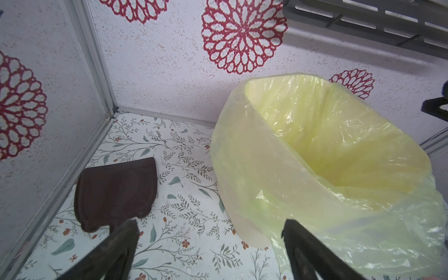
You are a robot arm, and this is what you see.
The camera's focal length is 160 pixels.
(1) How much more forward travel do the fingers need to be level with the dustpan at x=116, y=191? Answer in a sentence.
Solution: Along the gripper's pointing direction, the dustpan at x=116, y=191 lies ahead of the fingertips by 210 mm.
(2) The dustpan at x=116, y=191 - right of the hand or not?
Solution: no
